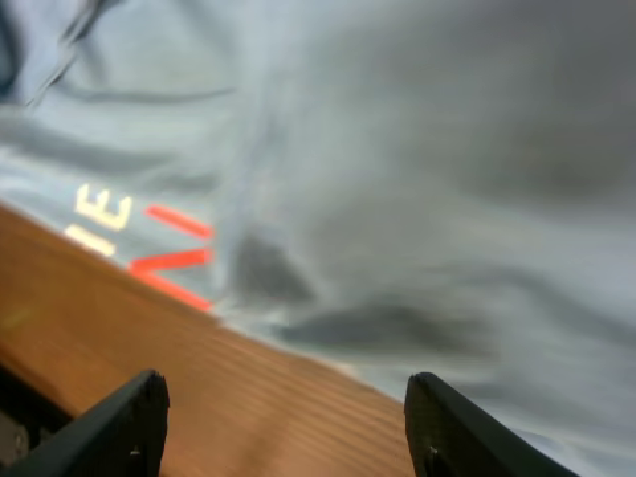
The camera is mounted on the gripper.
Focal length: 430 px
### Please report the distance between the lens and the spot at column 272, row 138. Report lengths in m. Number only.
0.174

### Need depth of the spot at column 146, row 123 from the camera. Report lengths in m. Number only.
0.189

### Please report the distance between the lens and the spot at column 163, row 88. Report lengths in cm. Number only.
18.1

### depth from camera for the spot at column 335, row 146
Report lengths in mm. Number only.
165

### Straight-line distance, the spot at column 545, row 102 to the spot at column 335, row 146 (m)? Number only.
0.069

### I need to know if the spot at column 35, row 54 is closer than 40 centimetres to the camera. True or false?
true

